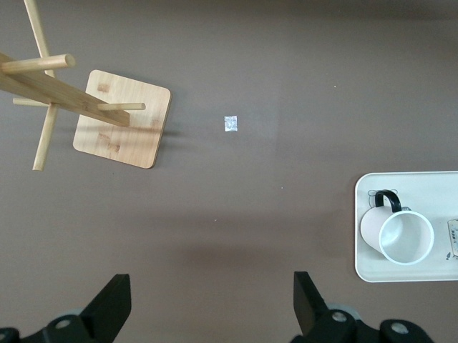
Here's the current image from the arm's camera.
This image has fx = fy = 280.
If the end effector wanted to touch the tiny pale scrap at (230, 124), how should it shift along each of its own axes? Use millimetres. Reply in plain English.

9 millimeters to the right, 126 millimeters up and 391 millimeters forward.

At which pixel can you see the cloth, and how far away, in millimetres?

I'd need a view that shows the cloth, and this one doesn't.

